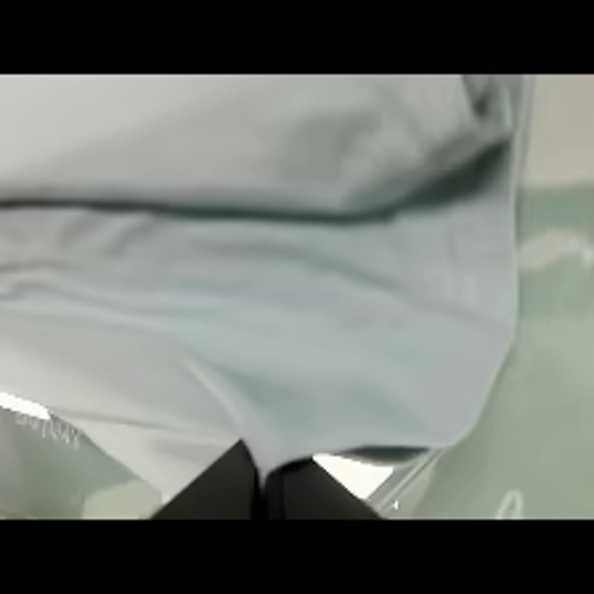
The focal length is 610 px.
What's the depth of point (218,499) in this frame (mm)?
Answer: 140 millimeters
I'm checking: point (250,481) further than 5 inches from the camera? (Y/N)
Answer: Y
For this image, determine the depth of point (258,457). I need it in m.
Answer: 0.18 meters
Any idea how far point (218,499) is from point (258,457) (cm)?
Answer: 4 centimeters
